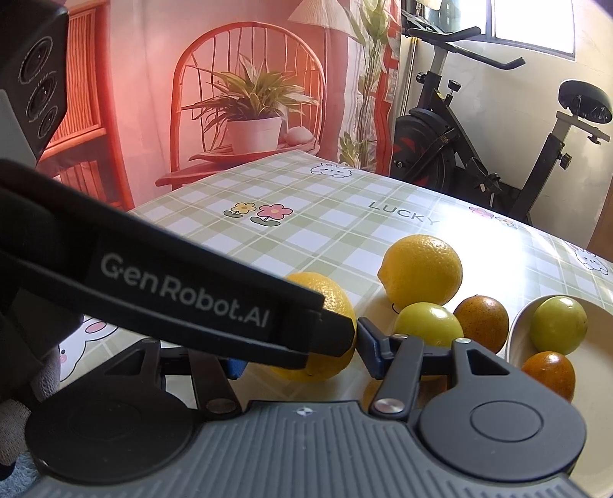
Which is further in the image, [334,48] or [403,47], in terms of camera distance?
[403,47]

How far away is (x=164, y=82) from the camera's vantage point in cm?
45.2

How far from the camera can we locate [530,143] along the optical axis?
2.851ft

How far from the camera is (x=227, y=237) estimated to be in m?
0.28

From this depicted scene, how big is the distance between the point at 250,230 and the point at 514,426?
27.8cm

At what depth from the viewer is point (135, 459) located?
3.5cm

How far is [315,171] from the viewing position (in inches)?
18.10

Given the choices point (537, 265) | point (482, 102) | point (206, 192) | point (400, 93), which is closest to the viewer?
point (537, 265)

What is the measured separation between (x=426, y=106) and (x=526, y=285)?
103.3 centimetres

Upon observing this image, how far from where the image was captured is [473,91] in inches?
39.56

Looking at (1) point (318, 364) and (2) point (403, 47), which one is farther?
(2) point (403, 47)

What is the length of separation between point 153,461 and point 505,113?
4.603ft

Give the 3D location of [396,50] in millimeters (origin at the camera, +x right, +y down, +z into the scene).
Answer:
(343, -759, 870)

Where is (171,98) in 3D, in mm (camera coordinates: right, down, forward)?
(-271, -306, 479)

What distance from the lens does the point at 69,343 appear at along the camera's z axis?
15.3cm

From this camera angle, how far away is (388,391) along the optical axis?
2.46 inches

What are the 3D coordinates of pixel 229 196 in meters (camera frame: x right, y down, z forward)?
(-0.101, -0.070, 0.366)

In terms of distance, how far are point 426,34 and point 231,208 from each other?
2.903 feet

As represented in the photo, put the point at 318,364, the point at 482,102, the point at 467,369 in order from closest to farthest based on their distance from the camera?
the point at 467,369
the point at 318,364
the point at 482,102

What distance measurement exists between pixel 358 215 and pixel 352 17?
0.71 meters

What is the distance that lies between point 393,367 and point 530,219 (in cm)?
103.8

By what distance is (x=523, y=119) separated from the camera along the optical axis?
0.85m

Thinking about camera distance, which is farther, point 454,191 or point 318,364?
point 454,191
